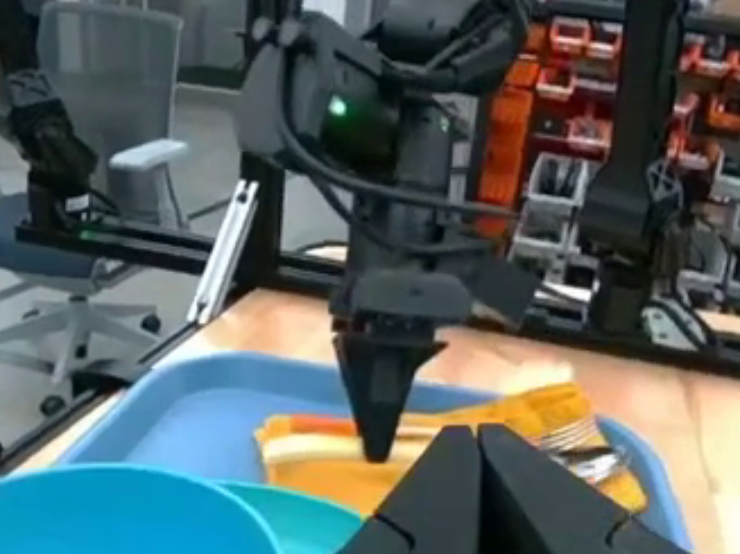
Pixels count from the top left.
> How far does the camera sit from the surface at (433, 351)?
The surface at (433, 351) sits about 15.7 in away.
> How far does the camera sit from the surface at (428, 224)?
The surface at (428, 224) sits about 16.2 in away.
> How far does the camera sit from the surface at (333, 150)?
The surface at (333, 150) sits about 15.1 in away.
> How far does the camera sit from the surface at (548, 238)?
The surface at (548, 238) sits about 96.3 in away.
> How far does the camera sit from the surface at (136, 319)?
The surface at (136, 319) sits about 96.7 in away.
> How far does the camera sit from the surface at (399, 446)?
The surface at (399, 446) sits about 18.7 in away.
